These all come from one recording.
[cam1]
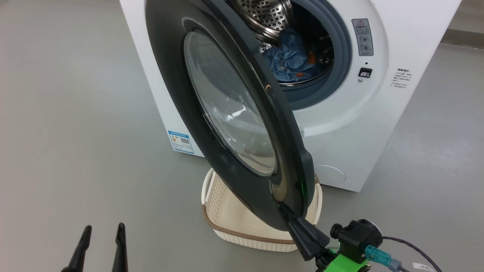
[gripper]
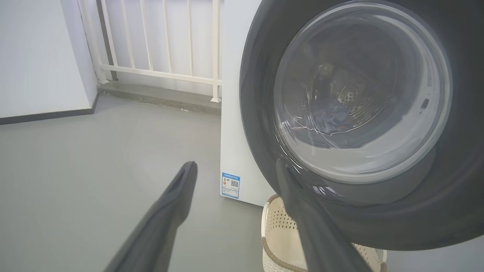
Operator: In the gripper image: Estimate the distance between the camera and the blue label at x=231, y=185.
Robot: about 26.3 inches
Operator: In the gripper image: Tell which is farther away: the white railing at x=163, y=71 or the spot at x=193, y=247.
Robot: the white railing at x=163, y=71
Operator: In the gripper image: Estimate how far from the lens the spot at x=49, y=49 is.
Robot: about 38.7 inches
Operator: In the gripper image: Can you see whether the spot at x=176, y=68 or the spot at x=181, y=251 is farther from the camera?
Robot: the spot at x=176, y=68
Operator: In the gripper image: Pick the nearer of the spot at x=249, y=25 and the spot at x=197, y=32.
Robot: the spot at x=249, y=25
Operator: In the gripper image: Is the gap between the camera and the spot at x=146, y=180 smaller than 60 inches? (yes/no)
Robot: yes
